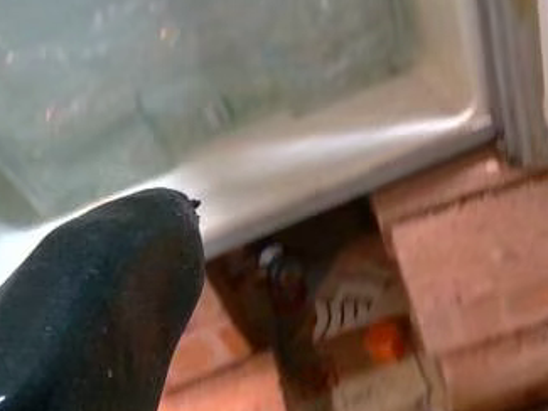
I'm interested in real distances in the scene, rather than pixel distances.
The distance of pixel (483, 112) from pixel (58, 105) is about 32.0 centimetres.
Out of pixel (358, 315) and pixel (486, 223), the one further from the camera is pixel (358, 315).
For pixel (483, 112) versus pixel (51, 261), closer to the camera is pixel (51, 261).
The range from the camera to pixel (410, 196) is 54.6 centimetres.
In camera coordinates, pixel (58, 105) has a depth of 54.2 centimetres.
